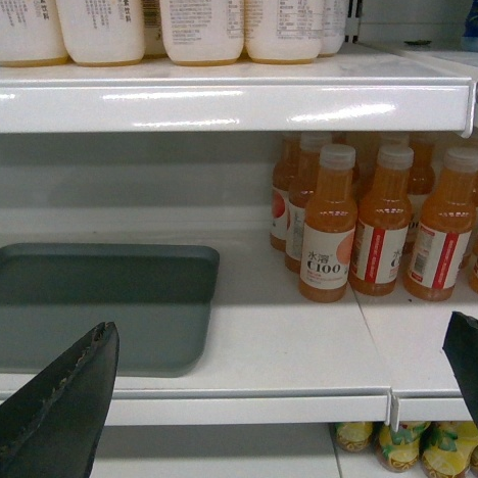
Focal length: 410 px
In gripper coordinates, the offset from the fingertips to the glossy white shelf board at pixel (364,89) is 66 mm right, 22 mm up and 206 mm forward.
